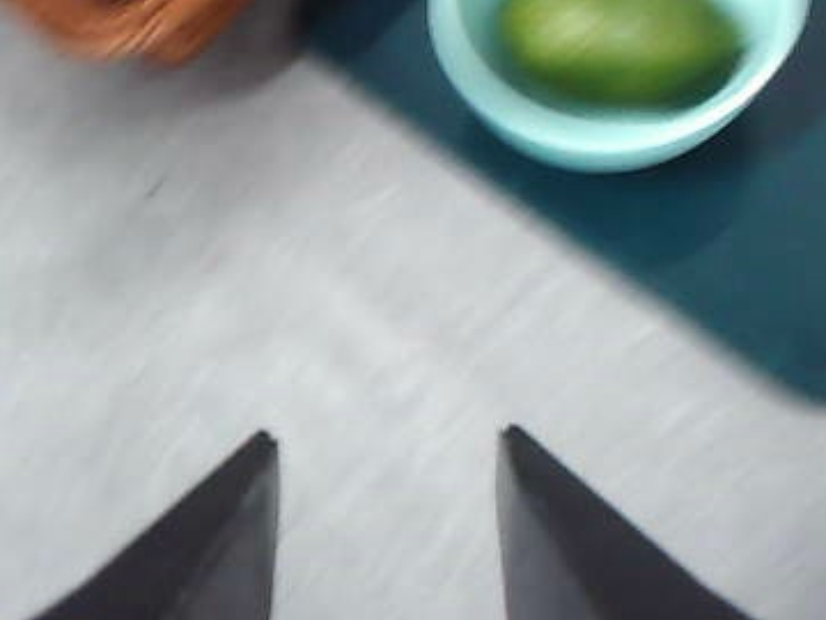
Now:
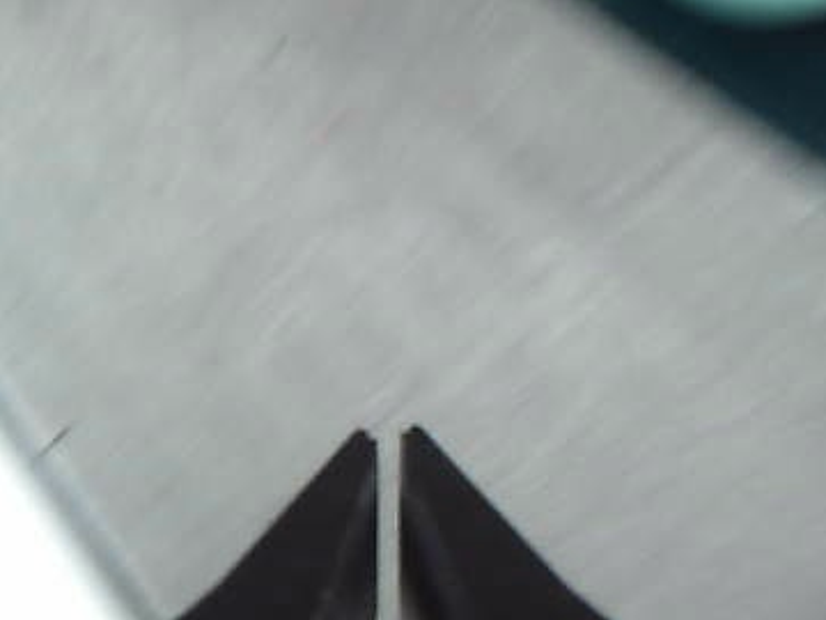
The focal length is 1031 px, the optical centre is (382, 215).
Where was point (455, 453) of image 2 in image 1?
[335, 578]
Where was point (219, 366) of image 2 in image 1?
[117, 501]
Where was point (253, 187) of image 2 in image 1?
[142, 323]
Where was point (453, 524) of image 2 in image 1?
on the gripper
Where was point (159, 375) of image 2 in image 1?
[60, 513]
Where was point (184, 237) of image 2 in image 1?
[78, 375]
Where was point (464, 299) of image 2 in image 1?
[342, 426]
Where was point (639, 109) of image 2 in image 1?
[489, 241]
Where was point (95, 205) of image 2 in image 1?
out of view
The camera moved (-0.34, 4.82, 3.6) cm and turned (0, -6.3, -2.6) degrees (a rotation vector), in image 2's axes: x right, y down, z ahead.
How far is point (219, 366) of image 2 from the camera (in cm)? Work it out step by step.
Match in image 1: (117, 501)
Lens distortion: small
Without the rotation = (117, 501) rotated by (0, 6.3, 2.6) degrees = (223, 485)
Shift in y = 485 - 366 = 119 px
Pixels from centre = 485 - 215 = 270 px
Depth = (focal length × move down - pixels from centre × move ahead) / shift = (1031 × 4.82 - 270 × 3.6) / 119 = (4969.42 - 972) / 119 = 3997.42 / 119 = 33.6 cm
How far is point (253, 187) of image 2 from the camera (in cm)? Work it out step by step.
Match in image 1: (142, 323)
Lens distortion: small
Without the rotation = (142, 323) rotated by (0, 6.3, 2.6) degrees = (254, 313)
Shift in y = 313 - 187 = 126 px
Pixels from centre = 313 - 215 = 98 px
Depth = (focal length × move down - pixels from centre × move ahead) / shift = (1031 × 4.82 - 98 × 3.6) / 126 = (4969.42 - 352.8) / 126 = 4616.62 / 126 = 36.6 cm
